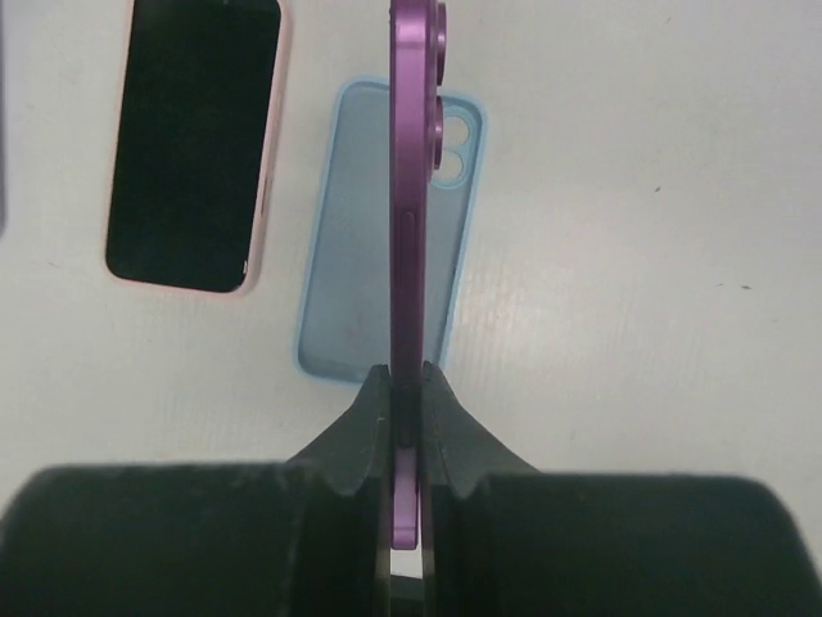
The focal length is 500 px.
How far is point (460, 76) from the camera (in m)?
0.253
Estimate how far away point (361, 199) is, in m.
0.252
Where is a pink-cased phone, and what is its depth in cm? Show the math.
Location: (193, 142)
Edges: (118, 132), (276, 149)
Apparent size = √((276 − 118)² + (149 − 132)²) = 159 px
Physical size ≈ 7.4 cm
Depth = focal length × physical size / apparent size = 500 × 7.4 / 159 = 23.3 cm
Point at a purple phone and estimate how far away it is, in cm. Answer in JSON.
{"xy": [409, 193], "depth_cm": 10.4}
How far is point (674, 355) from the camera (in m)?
0.265
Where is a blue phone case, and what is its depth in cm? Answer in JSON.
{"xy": [344, 257], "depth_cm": 25.3}
